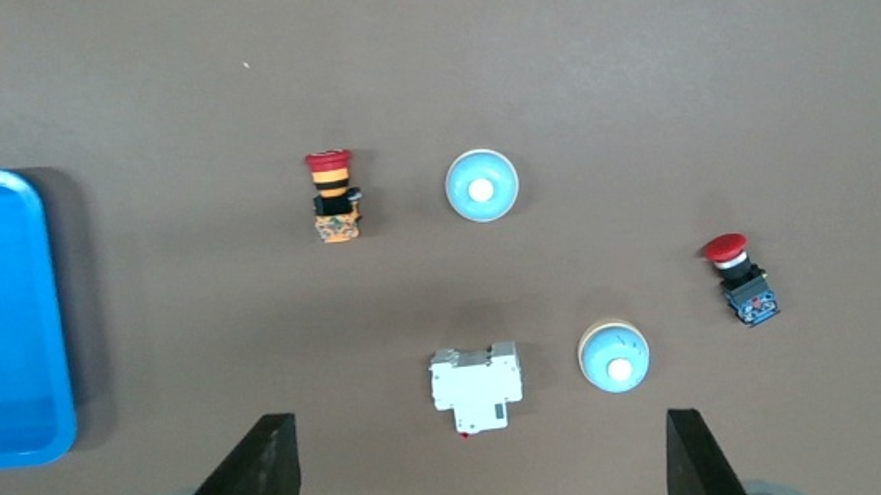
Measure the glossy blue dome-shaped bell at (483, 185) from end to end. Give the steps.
Real span ≈ 6.1 cm
Opposite edges: (446, 185), (518, 185)
Apparent span = 518 − 446 = 72 px
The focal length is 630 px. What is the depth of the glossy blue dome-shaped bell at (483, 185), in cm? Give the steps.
Depth = focal length × real span / apparent span = 630 × 6.1 / 72 = 53.4 cm
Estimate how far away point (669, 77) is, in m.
0.554
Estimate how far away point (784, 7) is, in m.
0.548
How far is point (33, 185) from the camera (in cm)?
55.3
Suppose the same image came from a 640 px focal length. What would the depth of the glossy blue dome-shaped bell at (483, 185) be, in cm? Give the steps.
Depth = focal length × real span / apparent span = 640 × 6.1 / 72 = 54.2 cm
